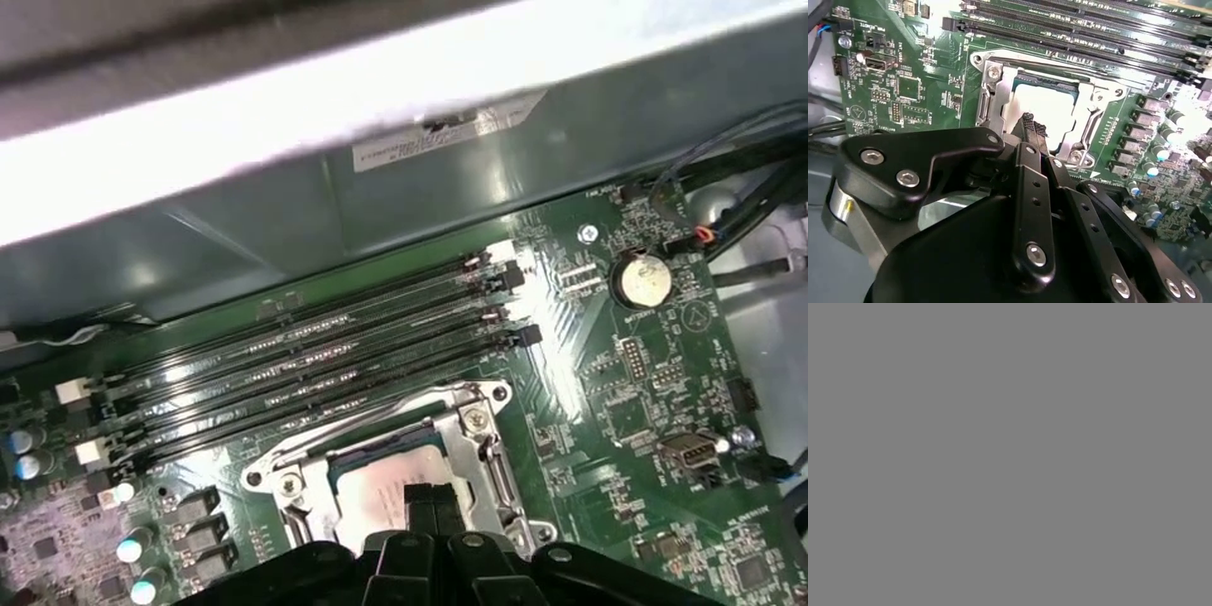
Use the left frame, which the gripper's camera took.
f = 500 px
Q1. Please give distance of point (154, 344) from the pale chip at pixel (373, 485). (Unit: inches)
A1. about 3.6 in

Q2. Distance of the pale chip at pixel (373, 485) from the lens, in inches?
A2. about 6.9 in

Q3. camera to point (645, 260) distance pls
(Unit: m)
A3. about 0.188 m

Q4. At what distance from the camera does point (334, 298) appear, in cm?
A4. about 18.2 cm

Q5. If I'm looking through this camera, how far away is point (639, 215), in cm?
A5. about 19.4 cm

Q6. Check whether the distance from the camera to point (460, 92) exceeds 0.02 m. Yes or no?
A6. yes

